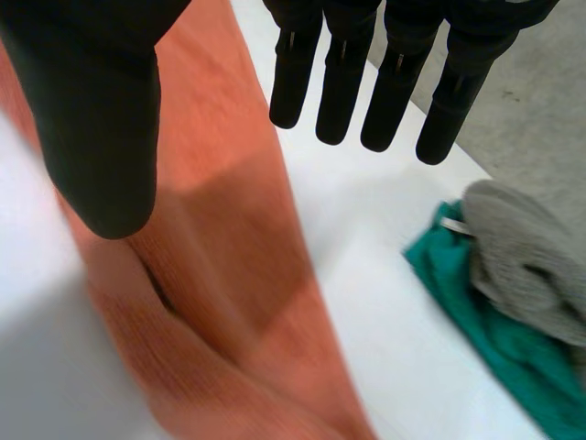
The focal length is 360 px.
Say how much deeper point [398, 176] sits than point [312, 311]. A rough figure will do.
The extra depth of point [398, 176] over point [312, 311] is 19 centimetres.

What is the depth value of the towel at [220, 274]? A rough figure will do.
The towel at [220, 274] sits 21 centimetres from the camera.

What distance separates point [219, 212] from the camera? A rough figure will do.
Measured from the camera, point [219, 212] is 24 centimetres away.

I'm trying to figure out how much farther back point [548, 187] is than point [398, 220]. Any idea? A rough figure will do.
How much farther point [548, 187] is than point [398, 220] from the camera: 24 centimetres.

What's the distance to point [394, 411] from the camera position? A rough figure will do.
Point [394, 411] has a depth from the camera of 22 centimetres.

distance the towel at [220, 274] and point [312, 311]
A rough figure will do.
Measured point to point, the towel at [220, 274] and point [312, 311] are 7 centimetres apart.

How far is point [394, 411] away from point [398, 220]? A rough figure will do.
Going straight from point [394, 411] to point [398, 220] covers 19 centimetres.

